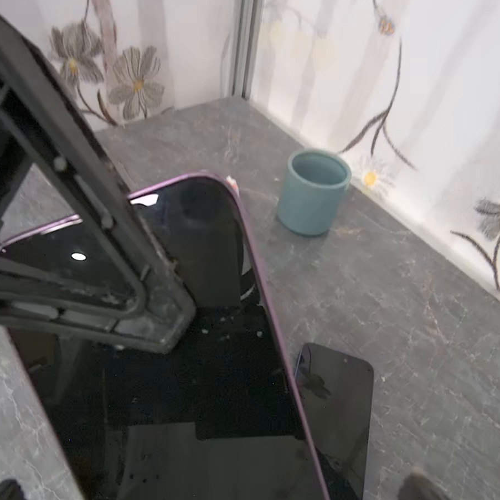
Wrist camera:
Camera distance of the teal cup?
451 millimeters
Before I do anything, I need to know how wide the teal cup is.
67 millimeters
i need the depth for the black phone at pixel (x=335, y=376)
354 millimeters
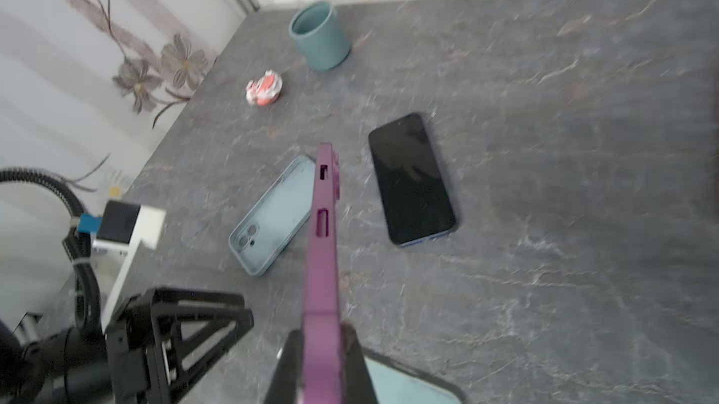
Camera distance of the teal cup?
486 millimeters
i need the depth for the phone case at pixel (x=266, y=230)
443 millimeters
